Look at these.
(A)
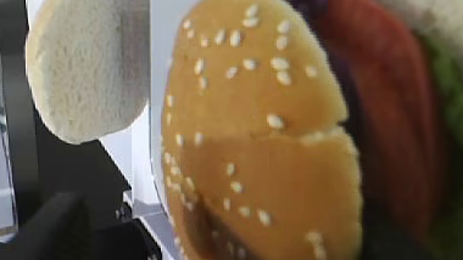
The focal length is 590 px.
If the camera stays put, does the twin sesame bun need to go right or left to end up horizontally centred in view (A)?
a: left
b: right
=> b
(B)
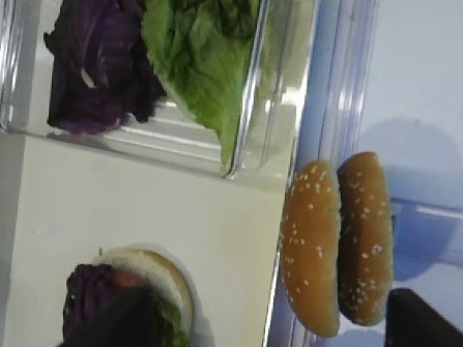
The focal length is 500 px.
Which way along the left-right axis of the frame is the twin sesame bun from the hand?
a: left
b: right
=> b
